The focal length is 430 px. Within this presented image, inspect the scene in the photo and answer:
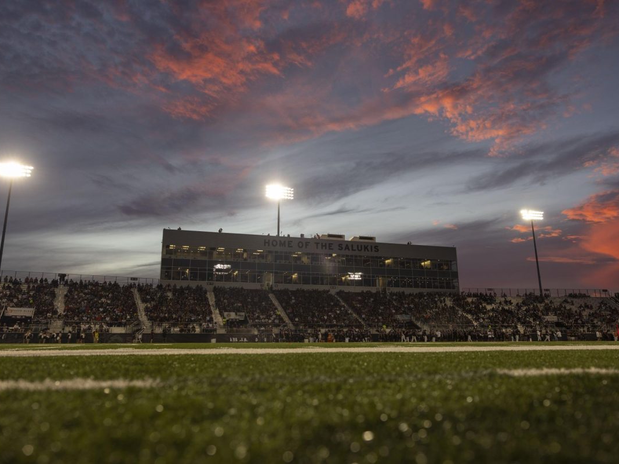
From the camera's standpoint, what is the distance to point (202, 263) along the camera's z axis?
191 ft

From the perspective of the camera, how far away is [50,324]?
3554 cm

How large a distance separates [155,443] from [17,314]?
41712mm

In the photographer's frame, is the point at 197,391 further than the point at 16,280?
No

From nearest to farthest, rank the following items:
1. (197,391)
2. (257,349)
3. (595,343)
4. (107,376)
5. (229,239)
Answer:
(197,391) < (107,376) < (257,349) < (595,343) < (229,239)

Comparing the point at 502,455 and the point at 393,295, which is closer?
the point at 502,455

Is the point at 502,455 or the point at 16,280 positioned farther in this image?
the point at 16,280

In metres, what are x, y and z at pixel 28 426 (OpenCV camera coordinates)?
(-2.14, 1.48, 3.20)

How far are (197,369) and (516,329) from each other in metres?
45.8

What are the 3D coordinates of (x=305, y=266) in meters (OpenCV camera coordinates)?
(-0.66, 5.20, 62.84)

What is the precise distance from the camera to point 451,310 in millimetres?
55555

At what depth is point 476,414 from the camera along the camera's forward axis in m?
3.83

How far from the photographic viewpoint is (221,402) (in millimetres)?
4176

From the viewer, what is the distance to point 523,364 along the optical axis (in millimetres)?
8767

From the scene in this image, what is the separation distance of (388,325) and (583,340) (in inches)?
753

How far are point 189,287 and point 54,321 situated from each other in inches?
687

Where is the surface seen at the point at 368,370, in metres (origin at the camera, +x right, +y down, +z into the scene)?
(1.04, 2.44, 7.48)

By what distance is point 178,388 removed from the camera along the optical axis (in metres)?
5.08

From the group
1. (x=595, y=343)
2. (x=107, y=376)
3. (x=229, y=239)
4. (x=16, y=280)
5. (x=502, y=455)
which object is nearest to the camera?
(x=502, y=455)

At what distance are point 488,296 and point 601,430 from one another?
6345 cm

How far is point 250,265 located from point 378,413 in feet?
188

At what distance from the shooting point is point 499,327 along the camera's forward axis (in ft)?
154

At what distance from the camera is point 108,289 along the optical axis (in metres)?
45.6
